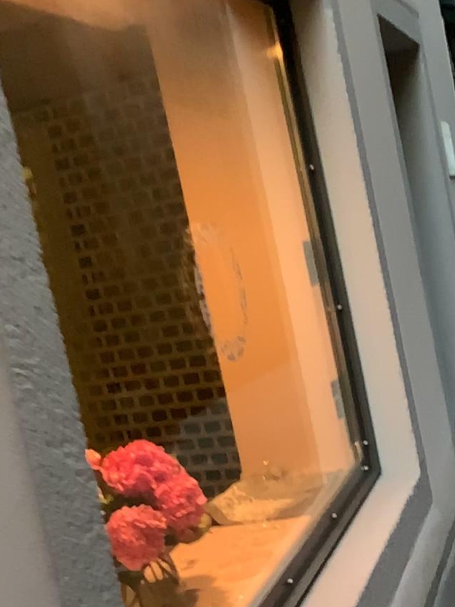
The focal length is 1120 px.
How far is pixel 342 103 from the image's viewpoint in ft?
12.6

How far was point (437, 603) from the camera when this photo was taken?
3.54 meters

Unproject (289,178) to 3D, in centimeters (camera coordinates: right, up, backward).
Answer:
(21, 43, -385)

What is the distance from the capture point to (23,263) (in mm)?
1452

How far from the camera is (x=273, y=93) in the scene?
380 centimetres

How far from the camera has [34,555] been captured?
4.43 ft

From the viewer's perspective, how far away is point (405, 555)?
3350 millimetres

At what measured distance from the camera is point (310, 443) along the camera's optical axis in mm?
3893

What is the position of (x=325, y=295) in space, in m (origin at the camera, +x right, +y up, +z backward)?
(0.34, 0.03, -3.88)

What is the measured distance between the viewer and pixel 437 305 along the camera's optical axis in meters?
4.83

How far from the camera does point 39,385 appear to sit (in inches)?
56.4
